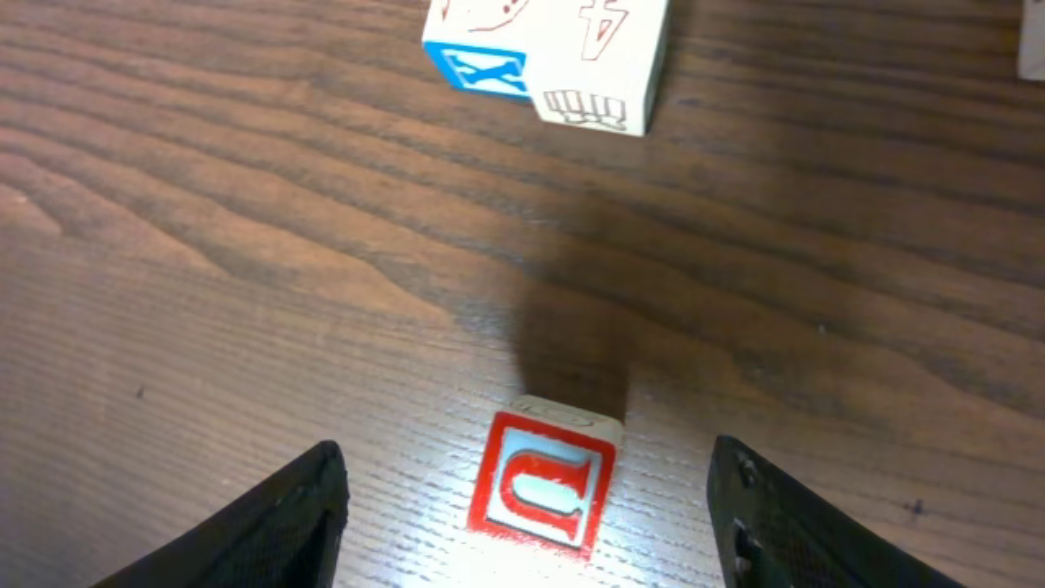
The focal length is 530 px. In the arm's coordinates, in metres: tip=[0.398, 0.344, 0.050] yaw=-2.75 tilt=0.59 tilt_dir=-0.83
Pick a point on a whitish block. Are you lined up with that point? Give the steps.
Whitish block: at (474, 38)
Spot straight below the gripper: (543, 460)
Offset right in the image ≈ -0.016 m
Offset up in the image ≈ 0.103 m
Image right, in the arm's axes = (cos(yaw), sin(yaw)) = (cos(-2.75), sin(-2.75)) = (-0.924, -0.382)
Image up, in the arm's axes = (-sin(yaw), cos(yaw)) = (0.382, -0.924)
Move = offset right · image right + offset up · image up = -0.016 · (-0.924, -0.382) + 0.103 · (0.382, -0.924) = (0.054, -0.089) m
Target = tip + move = (0.398, 0.344) + (0.054, -0.089) = (0.452, 0.255) m
Distance to move = √(0.054² + (-0.089)²) = 0.104 m
Lined up (within 0.02 m)? 0.104 ≥ 0.02, so no
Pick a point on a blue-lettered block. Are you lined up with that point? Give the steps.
Blue-lettered block: at (480, 71)
Spot straight below the gripper: (543, 460)
Offset right in the image ≈ -0.019 m
Offset up in the image ≈ 0.102 m
Image right, in the arm's axes = (cos(yaw), sin(yaw)) = (cos(-2.75), sin(-2.75)) = (-0.924, -0.382)
Image up, in the arm's axes = (-sin(yaw), cos(yaw)) = (0.382, -0.924)
Move = offset right · image right + offset up · image up = -0.019 · (-0.924, -0.382) + 0.102 · (0.382, -0.924) = (0.057, -0.087) m
Target = tip + move = (0.398, 0.344) + (0.057, -0.087) = (0.455, 0.257) m
Distance to move = √(0.057² + (-0.087)²) = 0.104 m
Lined up (within 0.02 m)? 0.104 ≥ 0.02, so no
